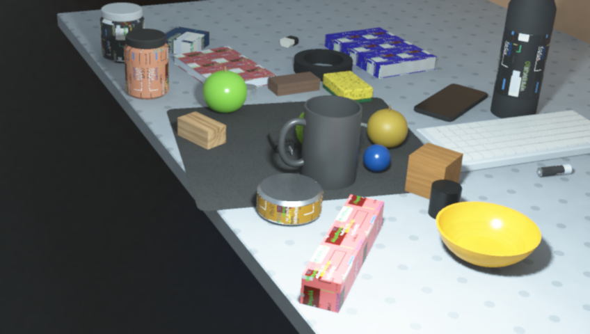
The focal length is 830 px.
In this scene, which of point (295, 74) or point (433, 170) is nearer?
point (433, 170)

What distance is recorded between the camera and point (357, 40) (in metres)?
1.64

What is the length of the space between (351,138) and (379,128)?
132mm

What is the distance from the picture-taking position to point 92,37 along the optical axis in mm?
1654

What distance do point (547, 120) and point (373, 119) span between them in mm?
312

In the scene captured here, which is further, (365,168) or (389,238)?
(365,168)

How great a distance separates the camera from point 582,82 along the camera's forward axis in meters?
1.57

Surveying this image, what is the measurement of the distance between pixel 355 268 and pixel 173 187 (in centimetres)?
202.9

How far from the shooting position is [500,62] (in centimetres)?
137.1

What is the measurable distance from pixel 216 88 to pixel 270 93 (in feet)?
0.49

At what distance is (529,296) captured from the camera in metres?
0.94

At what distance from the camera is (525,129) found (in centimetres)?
131.3

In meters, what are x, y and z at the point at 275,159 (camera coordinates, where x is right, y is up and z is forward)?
(-0.028, 0.011, 1.213)

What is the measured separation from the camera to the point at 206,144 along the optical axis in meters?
1.23

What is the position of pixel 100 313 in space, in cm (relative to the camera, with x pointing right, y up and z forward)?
(-52.9, -39.9, 225.9)

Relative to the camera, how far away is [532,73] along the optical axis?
134.7 cm

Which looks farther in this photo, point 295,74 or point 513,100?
point 295,74
